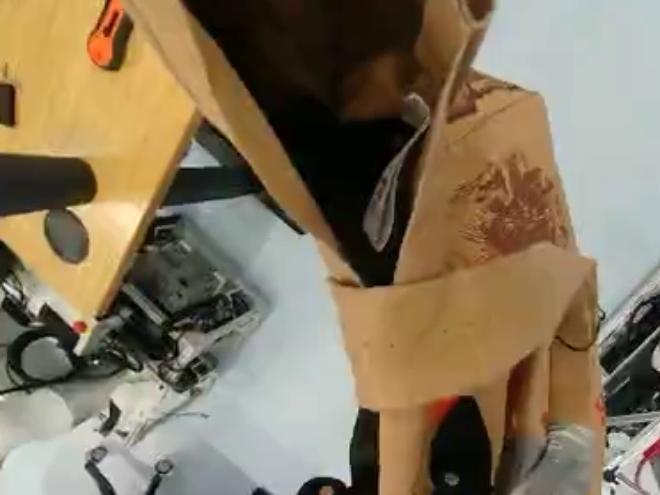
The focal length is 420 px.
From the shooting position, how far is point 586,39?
3.269 ft

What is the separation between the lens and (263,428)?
5.469 ft

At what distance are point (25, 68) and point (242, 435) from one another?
140.5cm

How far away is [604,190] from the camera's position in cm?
102.3

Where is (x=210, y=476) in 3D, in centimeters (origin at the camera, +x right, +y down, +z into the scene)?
(-51.5, 98.9, 184.7)

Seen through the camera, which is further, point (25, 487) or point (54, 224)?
point (25, 487)

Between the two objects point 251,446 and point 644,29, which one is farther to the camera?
point 251,446

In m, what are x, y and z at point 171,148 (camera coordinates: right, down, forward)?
(-0.210, -0.131, 0.666)

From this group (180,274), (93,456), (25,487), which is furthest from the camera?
(25,487)

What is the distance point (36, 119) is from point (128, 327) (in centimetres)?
62.6

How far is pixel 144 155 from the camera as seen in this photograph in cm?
69.1

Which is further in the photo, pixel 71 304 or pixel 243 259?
pixel 243 259

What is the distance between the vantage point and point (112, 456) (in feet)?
6.84

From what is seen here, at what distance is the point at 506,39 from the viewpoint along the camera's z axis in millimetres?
1077

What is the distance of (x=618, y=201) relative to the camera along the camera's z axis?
1.01 m

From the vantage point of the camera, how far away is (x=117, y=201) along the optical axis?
0.73 metres

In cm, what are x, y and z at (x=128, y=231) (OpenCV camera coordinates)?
(-29.8, -1.8, 73.0)

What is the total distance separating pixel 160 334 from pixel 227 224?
460 millimetres

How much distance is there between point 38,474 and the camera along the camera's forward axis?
2350mm

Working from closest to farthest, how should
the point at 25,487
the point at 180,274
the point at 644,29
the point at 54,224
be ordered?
1. the point at 54,224
2. the point at 644,29
3. the point at 180,274
4. the point at 25,487

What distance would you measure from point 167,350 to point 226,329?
15.5cm

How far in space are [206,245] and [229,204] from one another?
0.18 meters

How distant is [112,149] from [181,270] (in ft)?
2.48
